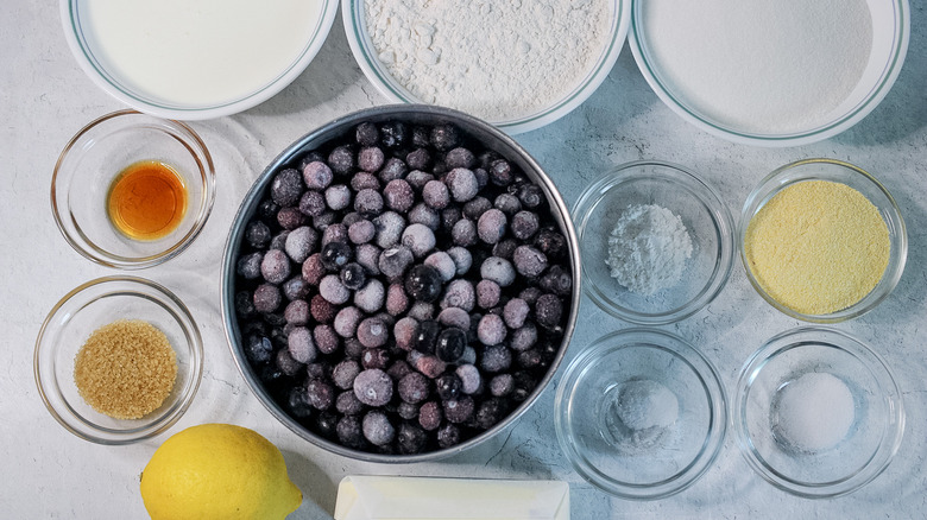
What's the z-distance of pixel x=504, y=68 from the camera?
50.4 cm

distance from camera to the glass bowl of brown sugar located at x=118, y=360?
51.2 cm

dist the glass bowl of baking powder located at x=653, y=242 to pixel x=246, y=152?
21.6 cm

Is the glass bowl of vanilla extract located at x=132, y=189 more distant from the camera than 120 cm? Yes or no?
no

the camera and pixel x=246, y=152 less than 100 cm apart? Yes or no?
yes

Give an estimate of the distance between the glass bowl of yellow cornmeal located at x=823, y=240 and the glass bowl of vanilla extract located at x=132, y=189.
35.5 cm

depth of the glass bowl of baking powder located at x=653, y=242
50.2 cm

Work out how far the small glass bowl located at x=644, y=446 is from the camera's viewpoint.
51.7 cm

